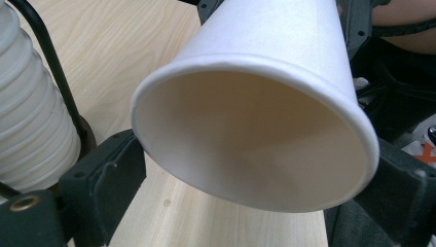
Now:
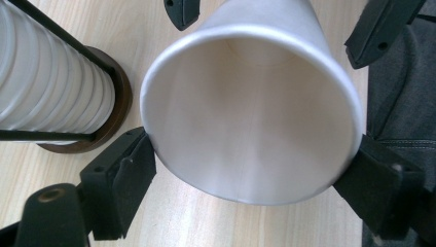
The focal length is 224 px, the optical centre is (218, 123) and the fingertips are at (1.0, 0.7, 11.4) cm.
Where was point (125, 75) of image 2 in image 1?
[95, 142]
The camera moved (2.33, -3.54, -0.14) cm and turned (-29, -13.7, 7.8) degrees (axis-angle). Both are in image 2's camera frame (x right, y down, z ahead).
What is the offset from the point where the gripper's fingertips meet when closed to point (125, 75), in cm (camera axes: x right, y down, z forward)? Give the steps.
Match in image 1: (95, 142)
Lens distortion: small
With the camera's turn undone = (95, 142) rotated by (29, 13.7, -7.8) degrees = (148, 40)
Disparity in y = 40 - 75 = -35 px
Pixels from centre = 40 - 123 = -83 px
Depth = (focal length × move down - pixels from centre × move ahead) / disparity = (224 × (-3.54) - (-83) × (-0.14)) / (-35) = (-792.96 - 11.62) / (-35) = -804.58 / (-35) = 23.0 cm
Right of the camera = (x - centre x) × depth / focal length = (125 - 218) × 23.0 / 224 = -9.5 cm
Down from the camera = (y - centre y) × depth / focal length = (75 - 123) × 23.0 / 224 = -4.9 cm
From the fingertips = (right, down, depth) - fingertips = (-9.5, -4.9, 23.0) - (1.0, 0.7, 11.4) = (-10.5, -5.6, 11.6) cm
Between the fingers? no
